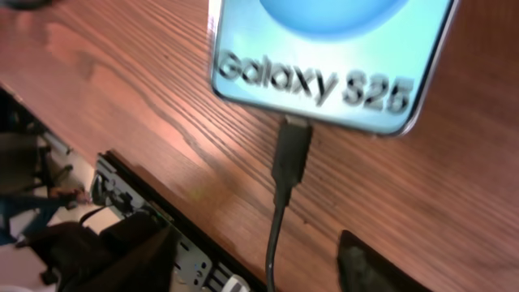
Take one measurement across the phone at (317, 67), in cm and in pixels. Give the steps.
Physical span ≈ 7.0 cm
Endpoints: (212, 67), (434, 67)
Span in pixels = 434 - 212 = 222 px
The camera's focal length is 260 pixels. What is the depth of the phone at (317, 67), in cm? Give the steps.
Distance from the camera = focal length · physical span / span in pixels = 260 · 7.0 / 222 = 8.2 cm
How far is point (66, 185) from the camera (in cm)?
228.8
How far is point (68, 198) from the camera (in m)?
2.238
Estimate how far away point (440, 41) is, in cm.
7.2
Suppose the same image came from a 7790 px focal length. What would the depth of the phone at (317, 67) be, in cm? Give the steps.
Distance from the camera = focal length · physical span / span in pixels = 7790 · 7.0 / 222 = 245.6 cm
